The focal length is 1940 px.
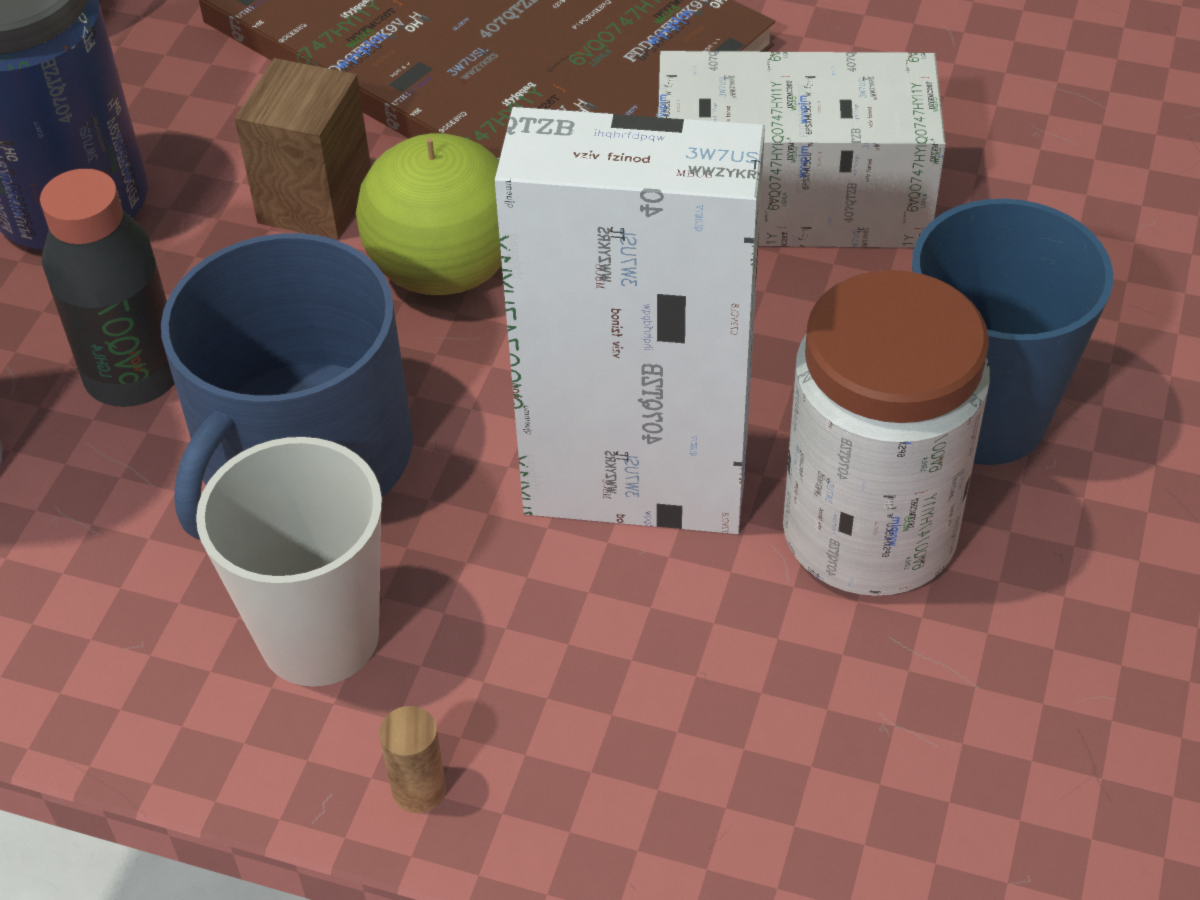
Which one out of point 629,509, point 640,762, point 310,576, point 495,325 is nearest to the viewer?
point 310,576

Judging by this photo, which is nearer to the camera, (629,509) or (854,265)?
(629,509)

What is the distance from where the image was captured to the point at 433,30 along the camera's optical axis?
3.200 feet

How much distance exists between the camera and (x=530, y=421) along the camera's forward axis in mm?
750

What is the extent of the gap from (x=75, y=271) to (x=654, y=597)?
26.8cm

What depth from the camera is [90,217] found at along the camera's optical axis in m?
0.766

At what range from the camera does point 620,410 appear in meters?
0.738

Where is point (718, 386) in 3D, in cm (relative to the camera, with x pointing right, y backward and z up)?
(4.4, -72.0, 2.4)

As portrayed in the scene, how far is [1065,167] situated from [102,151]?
1.472ft

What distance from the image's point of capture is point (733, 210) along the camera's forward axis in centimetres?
65.0

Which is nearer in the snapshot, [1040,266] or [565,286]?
[565,286]

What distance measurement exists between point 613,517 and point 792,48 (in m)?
0.316

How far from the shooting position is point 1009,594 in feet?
2.515

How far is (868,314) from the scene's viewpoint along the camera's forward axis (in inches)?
27.56

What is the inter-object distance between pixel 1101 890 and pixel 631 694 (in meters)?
0.185

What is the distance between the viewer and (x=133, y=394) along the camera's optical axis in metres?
0.835

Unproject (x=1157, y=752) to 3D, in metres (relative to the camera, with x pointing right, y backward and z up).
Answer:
(0.207, -0.720, -0.112)
